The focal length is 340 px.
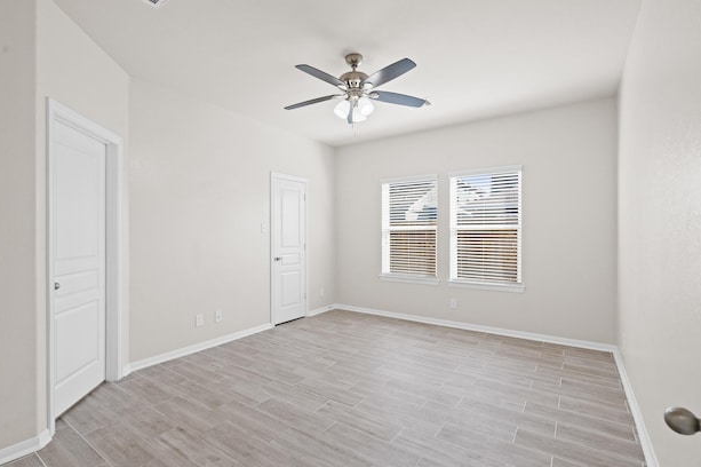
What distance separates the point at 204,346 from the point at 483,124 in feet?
15.3

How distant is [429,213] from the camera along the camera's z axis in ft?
17.5

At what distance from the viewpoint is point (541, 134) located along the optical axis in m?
4.38

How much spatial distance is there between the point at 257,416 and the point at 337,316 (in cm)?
312

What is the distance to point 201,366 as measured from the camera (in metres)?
3.58

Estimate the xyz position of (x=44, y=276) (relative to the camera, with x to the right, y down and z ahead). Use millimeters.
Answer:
(-2056, 288, 2313)

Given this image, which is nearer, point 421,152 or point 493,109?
point 493,109

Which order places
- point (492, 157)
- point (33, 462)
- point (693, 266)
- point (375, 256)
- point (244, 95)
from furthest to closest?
point (375, 256), point (492, 157), point (244, 95), point (33, 462), point (693, 266)

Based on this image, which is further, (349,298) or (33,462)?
(349,298)

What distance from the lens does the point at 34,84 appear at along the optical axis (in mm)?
2228

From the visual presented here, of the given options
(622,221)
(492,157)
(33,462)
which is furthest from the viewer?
(492,157)

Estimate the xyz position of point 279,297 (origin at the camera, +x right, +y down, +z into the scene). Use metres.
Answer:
(-1.07, 0.96, 5.18)

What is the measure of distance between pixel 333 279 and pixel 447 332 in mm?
2328

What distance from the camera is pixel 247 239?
4.73 meters

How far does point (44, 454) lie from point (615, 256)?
17.6ft

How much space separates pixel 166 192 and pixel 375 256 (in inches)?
131

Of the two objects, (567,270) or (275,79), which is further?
(567,270)

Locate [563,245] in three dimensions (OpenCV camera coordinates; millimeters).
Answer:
(2639, 150, 4239)

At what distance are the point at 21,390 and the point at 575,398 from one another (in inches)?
158

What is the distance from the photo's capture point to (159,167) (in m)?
3.72

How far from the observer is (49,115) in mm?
2354

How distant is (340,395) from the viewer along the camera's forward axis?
2.94 meters

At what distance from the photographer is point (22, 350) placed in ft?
7.14
